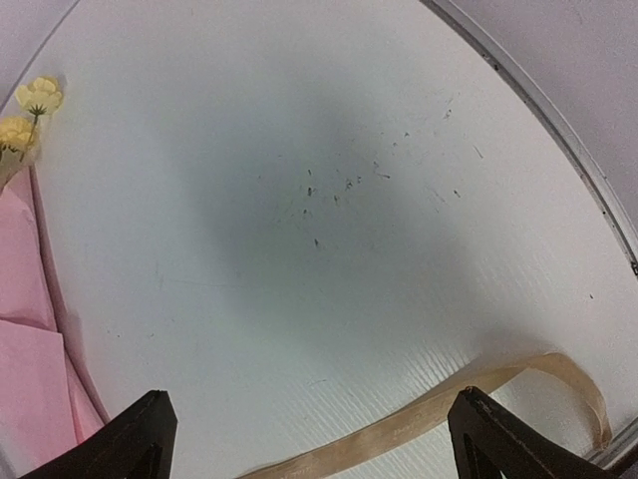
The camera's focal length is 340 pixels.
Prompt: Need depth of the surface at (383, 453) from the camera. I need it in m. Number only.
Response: 0.209

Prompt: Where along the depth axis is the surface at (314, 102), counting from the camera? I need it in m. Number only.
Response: 0.222

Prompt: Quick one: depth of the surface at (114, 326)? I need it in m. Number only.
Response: 0.262

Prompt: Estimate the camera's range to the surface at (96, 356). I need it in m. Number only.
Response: 0.268

